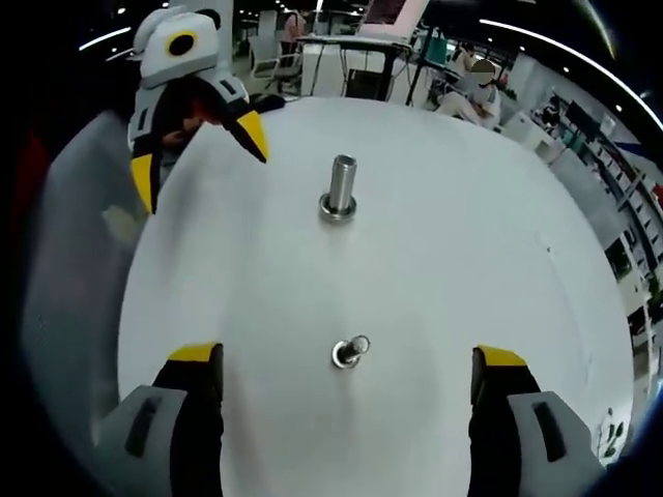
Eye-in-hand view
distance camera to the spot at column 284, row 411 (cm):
12.1
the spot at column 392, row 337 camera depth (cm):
16.1
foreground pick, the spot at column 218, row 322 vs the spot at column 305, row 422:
spot at column 305, row 422
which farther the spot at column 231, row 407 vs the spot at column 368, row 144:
spot at column 368, row 144
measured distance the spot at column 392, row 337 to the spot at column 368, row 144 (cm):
28.2
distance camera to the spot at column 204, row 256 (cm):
17.9
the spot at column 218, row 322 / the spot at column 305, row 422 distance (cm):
10.1
